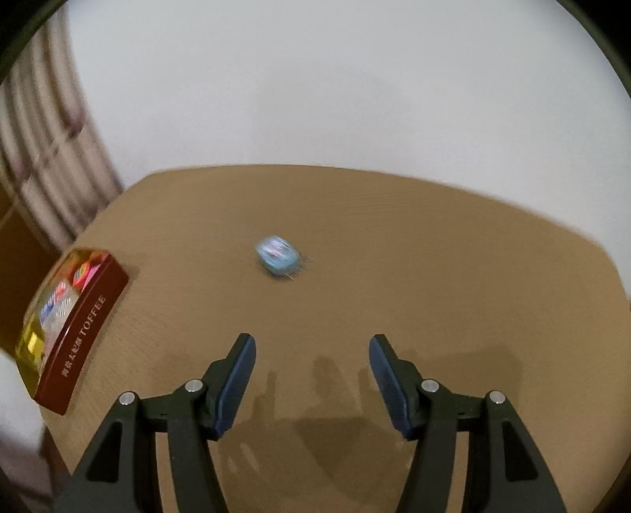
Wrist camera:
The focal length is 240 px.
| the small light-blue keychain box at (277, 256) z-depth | 0.215 m |
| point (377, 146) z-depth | 0.318 m |
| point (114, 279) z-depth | 0.246 m |
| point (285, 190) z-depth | 0.335 m |
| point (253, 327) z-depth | 0.197 m |
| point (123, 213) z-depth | 0.426 m |
